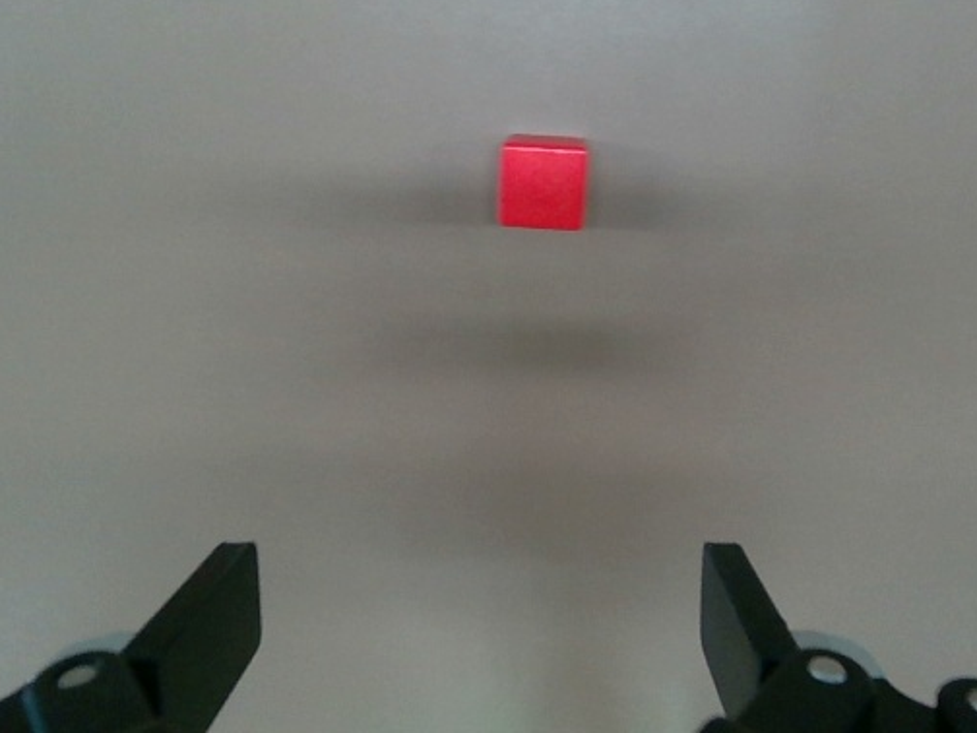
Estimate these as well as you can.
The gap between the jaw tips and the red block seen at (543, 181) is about 29 cm.
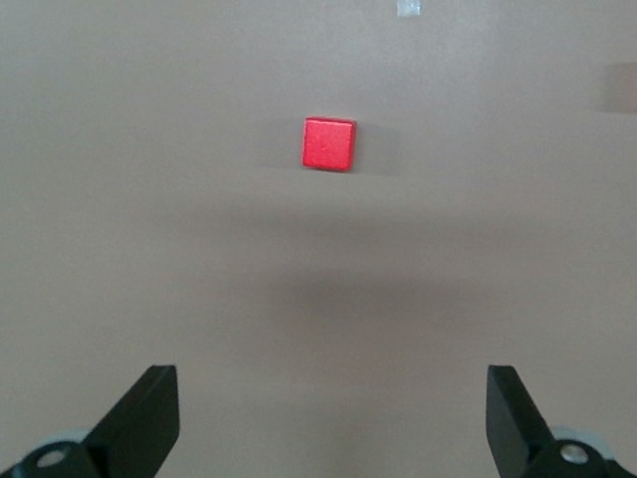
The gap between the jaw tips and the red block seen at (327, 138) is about 38 cm.
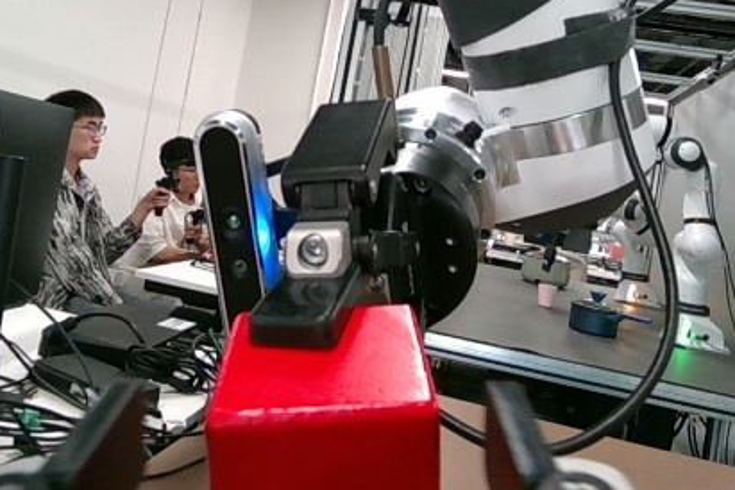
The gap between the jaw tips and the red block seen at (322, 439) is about 2 cm.
